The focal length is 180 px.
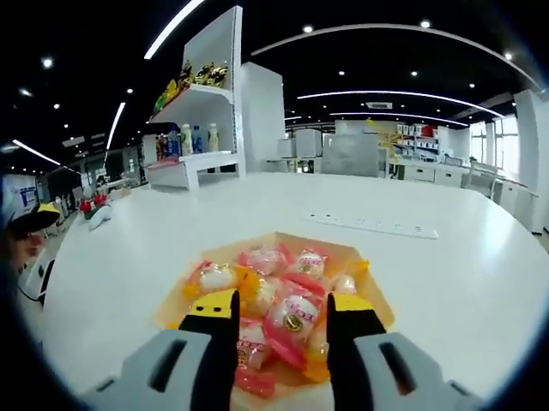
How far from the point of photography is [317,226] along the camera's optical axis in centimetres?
34.9

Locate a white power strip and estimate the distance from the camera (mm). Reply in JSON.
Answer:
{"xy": [374, 227], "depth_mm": 319}

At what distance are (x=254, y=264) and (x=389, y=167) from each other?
7.010ft

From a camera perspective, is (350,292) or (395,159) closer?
(350,292)

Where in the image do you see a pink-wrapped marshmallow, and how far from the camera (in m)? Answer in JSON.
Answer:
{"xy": [293, 318], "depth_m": 0.104}

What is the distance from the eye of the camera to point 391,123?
4.992 m

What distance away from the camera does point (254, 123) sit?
258.7 centimetres

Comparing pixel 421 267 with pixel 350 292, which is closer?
pixel 350 292

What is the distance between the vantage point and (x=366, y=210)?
406mm

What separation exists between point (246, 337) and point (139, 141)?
7838 millimetres

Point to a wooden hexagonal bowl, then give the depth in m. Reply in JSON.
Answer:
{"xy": [379, 306], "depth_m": 0.111}

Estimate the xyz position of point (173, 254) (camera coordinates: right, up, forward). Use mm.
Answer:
(-189, -84, 267)

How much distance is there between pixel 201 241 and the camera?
1.038 ft

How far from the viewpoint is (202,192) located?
73.8 cm

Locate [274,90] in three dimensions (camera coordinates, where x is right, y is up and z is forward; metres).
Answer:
(-0.135, 2.230, 2.949)

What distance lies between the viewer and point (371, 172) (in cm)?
118.4

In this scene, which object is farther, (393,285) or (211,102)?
(211,102)

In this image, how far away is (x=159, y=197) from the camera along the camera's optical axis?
0.736m

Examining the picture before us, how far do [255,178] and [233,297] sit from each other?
90.4cm

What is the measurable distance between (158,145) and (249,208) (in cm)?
113.5
